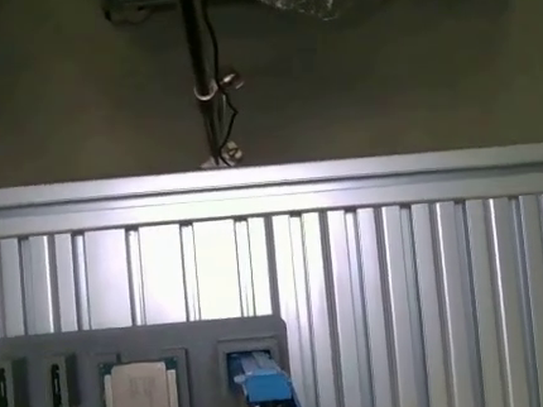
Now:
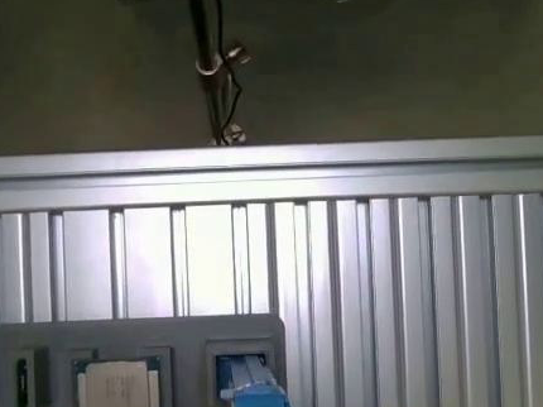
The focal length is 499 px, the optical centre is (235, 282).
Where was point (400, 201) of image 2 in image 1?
[384, 209]
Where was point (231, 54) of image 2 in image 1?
[226, 80]
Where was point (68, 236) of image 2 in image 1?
[89, 254]
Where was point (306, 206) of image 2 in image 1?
[300, 218]
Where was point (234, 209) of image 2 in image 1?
[236, 223]
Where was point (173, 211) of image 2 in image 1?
[182, 227]
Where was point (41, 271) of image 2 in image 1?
[66, 286]
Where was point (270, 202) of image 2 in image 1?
[268, 216]
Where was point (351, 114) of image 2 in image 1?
[342, 125]
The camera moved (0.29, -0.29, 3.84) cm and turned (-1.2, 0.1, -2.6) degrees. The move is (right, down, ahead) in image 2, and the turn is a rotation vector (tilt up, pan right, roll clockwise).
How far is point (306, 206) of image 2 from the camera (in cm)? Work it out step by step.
Same point in image 1: (300, 218)
Lens distortion: small
Corrected for the turn = (300, 218) rotated by (1.2, -0.1, 2.6) degrees = (302, 210)
Shift in x = 302 - 306 = -4 px, too small to triangulate
Depth by eye ≈ 32.1 cm
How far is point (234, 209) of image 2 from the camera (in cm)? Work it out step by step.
Same point in image 1: (236, 223)
Lens distortion: small
Corrected for the turn = (236, 223) rotated by (1.2, -0.1, 2.6) degrees = (238, 212)
Shift in x = 238 - 234 = 4 px, too small to triangulate
Depth by eye ≈ 32.1 cm
